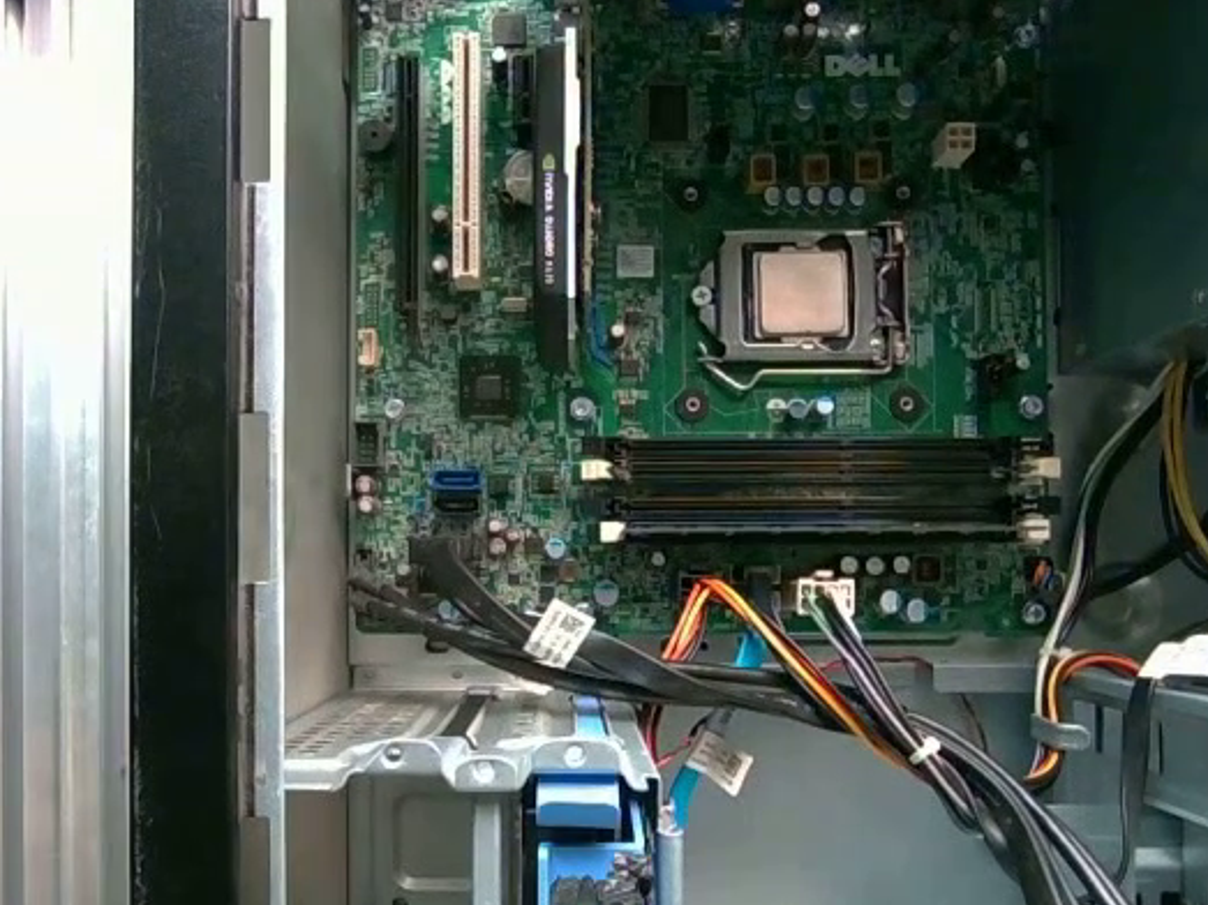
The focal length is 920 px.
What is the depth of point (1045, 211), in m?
0.320
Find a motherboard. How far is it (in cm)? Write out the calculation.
Pixel: (703, 252)
Endpoints: (356, 316), (1047, 316)
Size in the image = 1047 − 356 = 691 px
Actual size ≈ 24.3 cm
Distance = focal length × actual size / size in the image = 920 × 24.3 / 691 = 32.4 cm
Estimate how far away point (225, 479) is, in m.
0.165
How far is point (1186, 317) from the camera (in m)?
0.260
